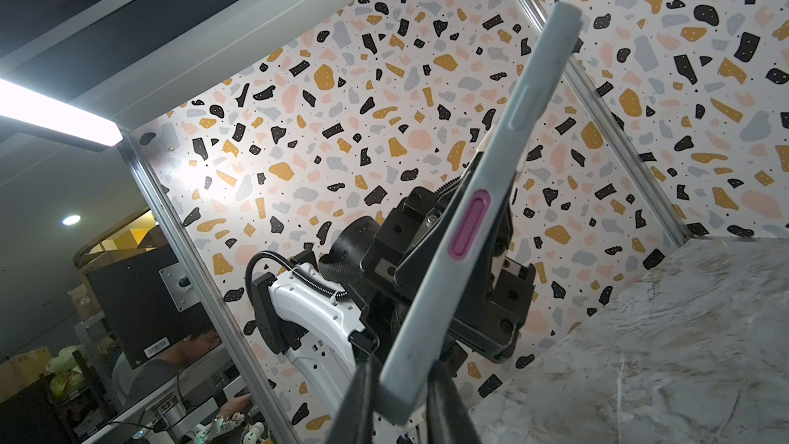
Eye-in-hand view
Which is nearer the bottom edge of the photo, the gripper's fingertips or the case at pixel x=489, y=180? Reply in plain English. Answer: The gripper's fingertips are closer to the bottom edge than the case at pixel x=489, y=180.
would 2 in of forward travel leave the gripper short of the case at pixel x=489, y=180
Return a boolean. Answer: false
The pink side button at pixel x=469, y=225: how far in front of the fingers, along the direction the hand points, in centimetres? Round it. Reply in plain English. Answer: The gripper's remaining advance to be level with the pink side button at pixel x=469, y=225 is 2 cm.
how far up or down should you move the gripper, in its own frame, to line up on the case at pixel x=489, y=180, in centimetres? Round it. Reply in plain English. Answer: The TCP, moving up or down in the gripper frame to center on the case at pixel x=489, y=180, needs to go 4 cm up.
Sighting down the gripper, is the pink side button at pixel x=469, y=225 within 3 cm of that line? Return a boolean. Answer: false
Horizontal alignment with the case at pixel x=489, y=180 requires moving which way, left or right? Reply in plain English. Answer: The side of the gripper that the case at pixel x=489, y=180 is on is the right.
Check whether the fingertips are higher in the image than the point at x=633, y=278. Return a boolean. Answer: False.
